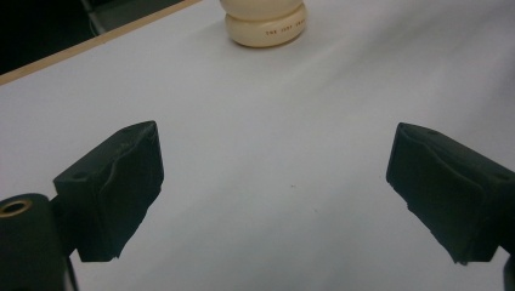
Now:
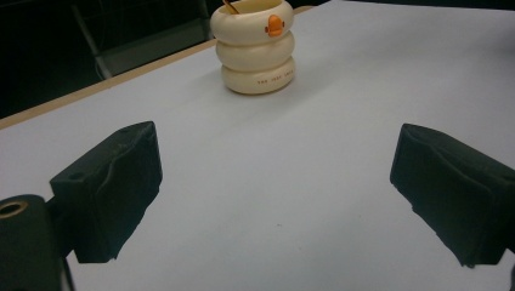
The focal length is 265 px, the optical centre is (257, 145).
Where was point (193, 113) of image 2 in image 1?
[196, 69]
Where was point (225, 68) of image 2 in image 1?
[229, 17]
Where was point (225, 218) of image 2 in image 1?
[235, 180]
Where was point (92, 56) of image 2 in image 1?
[85, 12]
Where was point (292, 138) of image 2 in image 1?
[304, 95]
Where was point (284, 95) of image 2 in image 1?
[295, 47]
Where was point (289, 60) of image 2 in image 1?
[301, 7]
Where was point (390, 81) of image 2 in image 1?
[412, 31]
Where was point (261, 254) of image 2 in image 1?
[274, 216]
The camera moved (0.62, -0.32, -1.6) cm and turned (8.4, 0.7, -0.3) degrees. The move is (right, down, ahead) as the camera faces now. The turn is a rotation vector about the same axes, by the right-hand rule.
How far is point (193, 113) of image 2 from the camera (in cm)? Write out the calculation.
In image 1: (196, 69)
Lens distortion: small
With the camera's turn undone = (196, 69) rotated by (-8.4, -0.7, 0.3) degrees = (195, 109)
Shift in y = 109 - 113 = -4 px, too small to triangulate
Estimated depth ≈ 33.7 cm
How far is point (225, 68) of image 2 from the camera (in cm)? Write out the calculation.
In image 1: (229, 17)
Lens distortion: small
With the camera's turn undone = (229, 17) rotated by (-8.4, -0.7, 0.3) degrees = (228, 62)
Shift in y = 62 - 68 = -6 px, too small to triangulate
Estimated depth ≈ 34.9 cm
